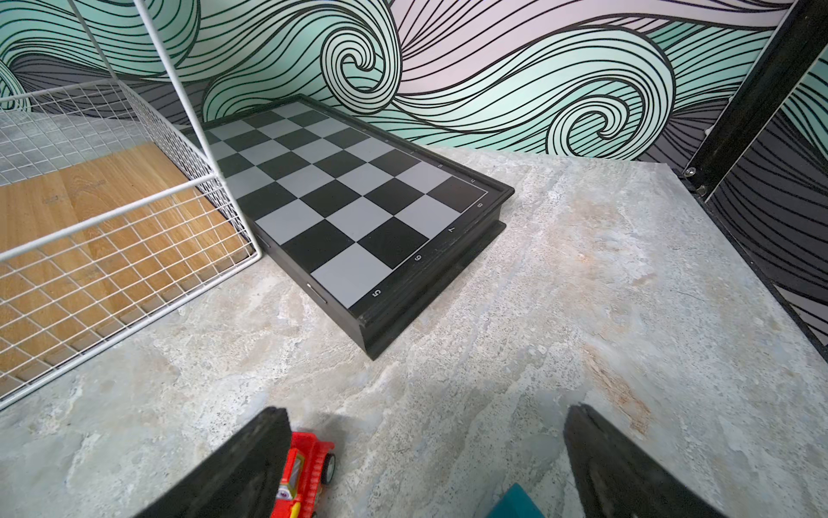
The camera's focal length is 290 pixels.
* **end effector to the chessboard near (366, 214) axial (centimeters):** 17.9
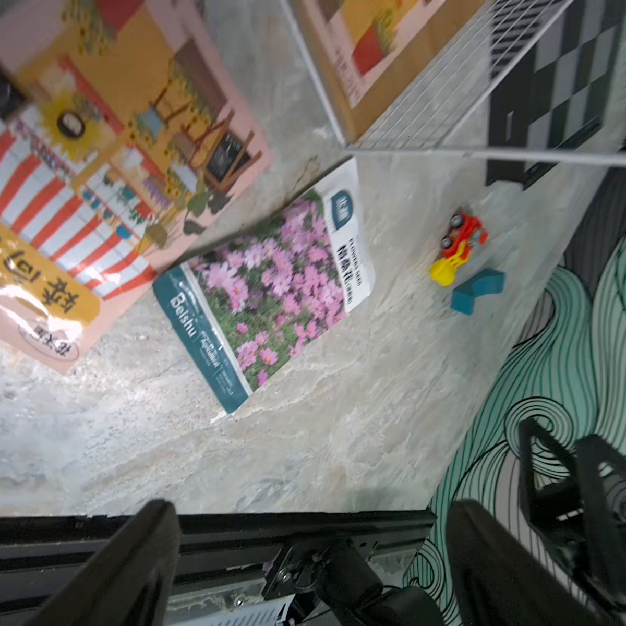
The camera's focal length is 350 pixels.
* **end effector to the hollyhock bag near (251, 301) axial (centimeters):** 17.0
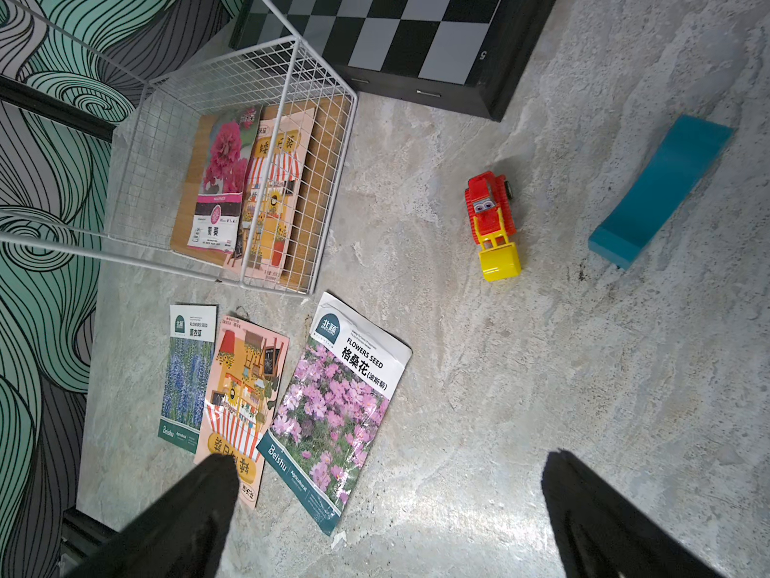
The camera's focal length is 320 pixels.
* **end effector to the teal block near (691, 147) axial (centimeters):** 12.7
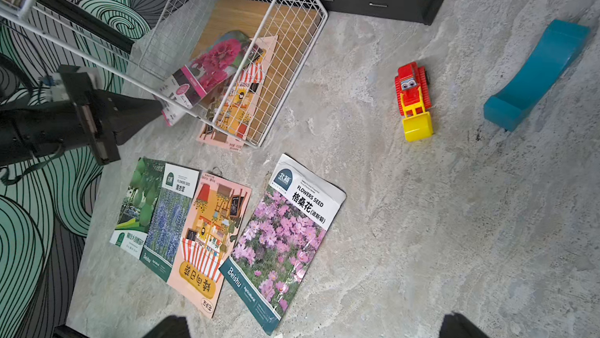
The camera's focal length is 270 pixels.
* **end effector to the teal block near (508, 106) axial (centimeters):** 14.6
